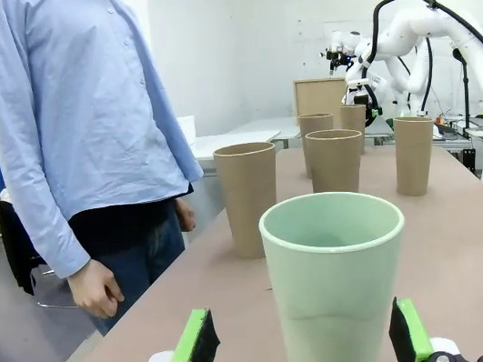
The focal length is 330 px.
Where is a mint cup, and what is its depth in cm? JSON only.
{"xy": [332, 298], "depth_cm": 17.0}
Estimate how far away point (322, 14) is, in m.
3.167
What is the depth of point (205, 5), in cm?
247.2
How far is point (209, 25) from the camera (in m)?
2.614
